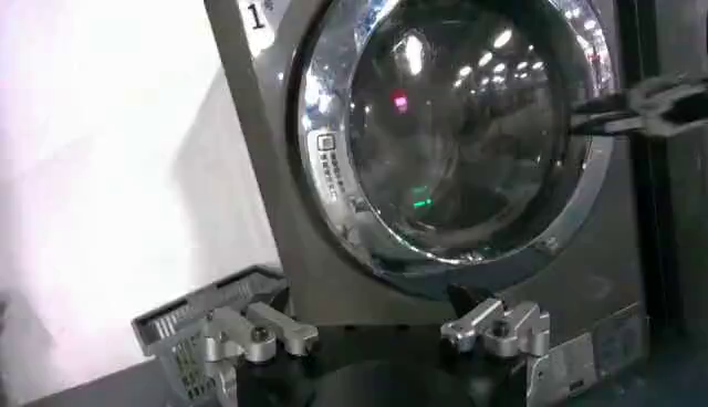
Tell me how far into the scene point <613, 32> sits, measured from the camera. Give it in inches. No need to be exact.
Answer:
Roughly 26 inches.
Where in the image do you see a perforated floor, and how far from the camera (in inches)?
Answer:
Can't see any perforated floor.
What depth would a depth sensor at the camera report for point <377, 267>, in inches? No need to be exact.
Answer:
Roughly 23 inches.
Give a pixel on the dryer door, and its distance along the optical axis in inches.
Answer:
<454, 122>, 24 inches
